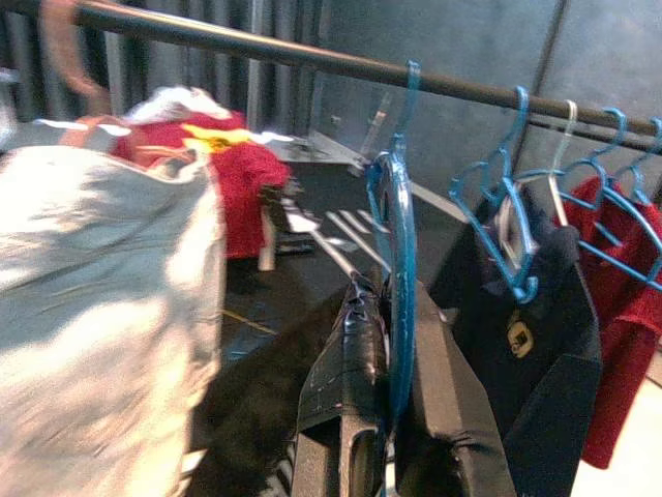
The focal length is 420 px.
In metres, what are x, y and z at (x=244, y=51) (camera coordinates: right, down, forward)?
(-0.070, -0.156, 0.334)

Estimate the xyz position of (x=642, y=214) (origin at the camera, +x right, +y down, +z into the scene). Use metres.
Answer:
(0.369, -0.039, 0.497)

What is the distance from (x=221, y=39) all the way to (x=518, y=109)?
0.306 metres

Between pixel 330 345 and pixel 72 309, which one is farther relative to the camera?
pixel 72 309

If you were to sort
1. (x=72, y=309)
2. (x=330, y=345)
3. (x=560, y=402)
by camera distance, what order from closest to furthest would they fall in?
1. (x=330, y=345)
2. (x=72, y=309)
3. (x=560, y=402)

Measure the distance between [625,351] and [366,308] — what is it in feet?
1.718

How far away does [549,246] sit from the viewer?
43.6 cm

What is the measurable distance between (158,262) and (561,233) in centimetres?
38.8

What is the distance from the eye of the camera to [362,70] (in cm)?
37.3

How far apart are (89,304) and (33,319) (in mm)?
36

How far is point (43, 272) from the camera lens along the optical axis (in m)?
0.270

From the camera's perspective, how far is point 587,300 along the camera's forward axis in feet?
1.308

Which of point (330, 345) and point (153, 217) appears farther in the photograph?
point (153, 217)

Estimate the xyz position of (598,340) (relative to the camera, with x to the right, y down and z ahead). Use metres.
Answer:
(0.251, 0.087, 0.394)

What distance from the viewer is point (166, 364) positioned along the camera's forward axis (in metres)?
0.372

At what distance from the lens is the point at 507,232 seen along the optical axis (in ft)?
1.709

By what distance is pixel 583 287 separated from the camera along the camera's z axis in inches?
15.90

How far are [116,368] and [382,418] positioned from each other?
314 millimetres

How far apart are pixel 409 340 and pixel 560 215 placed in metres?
0.442

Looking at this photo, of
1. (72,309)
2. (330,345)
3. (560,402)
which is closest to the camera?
(330,345)

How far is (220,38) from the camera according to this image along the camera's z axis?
322mm

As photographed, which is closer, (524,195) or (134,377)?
(134,377)

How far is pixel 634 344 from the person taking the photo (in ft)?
1.550
